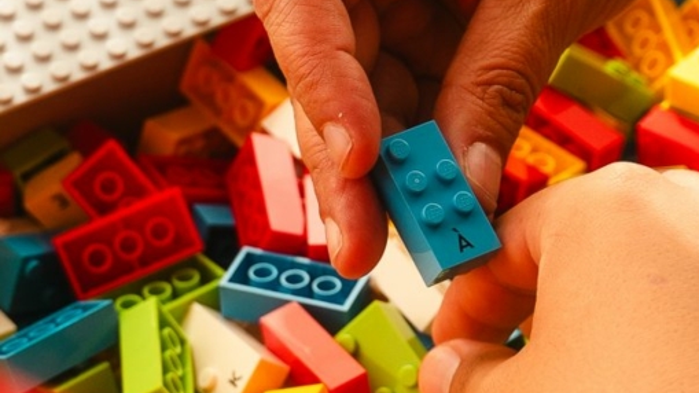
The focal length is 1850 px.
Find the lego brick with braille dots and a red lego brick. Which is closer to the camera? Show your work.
Lego brick with braille dots: pixel (431, 204), depth ≈ 32.4 cm
Red lego brick: pixel (128, 243), depth ≈ 42.5 cm
Depths: 32.4 < 42.5
Closer: lego brick with braille dots
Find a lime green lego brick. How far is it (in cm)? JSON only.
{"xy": [154, 364], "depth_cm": 39.5}
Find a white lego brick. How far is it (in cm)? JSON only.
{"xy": [230, 360], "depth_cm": 40.6}
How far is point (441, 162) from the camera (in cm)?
32.8
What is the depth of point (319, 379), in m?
0.398
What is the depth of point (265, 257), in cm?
42.2
